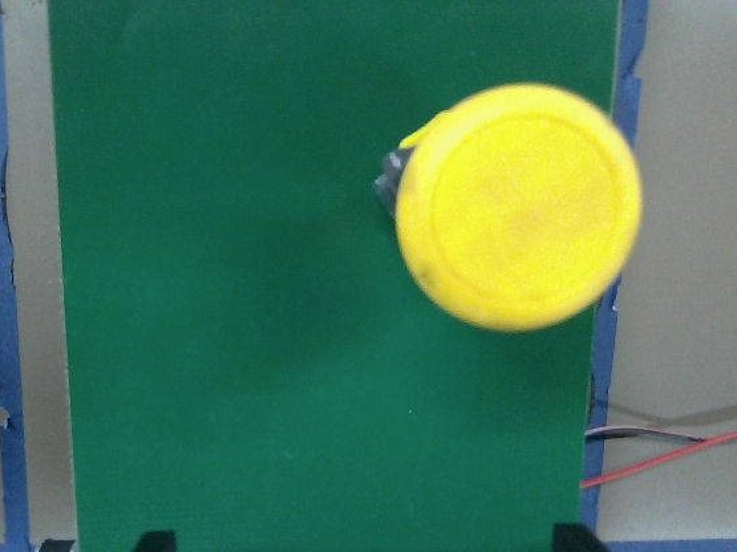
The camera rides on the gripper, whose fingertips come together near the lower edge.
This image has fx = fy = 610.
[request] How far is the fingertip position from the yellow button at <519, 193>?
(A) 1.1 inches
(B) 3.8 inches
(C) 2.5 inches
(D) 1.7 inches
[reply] (B) 3.8 inches
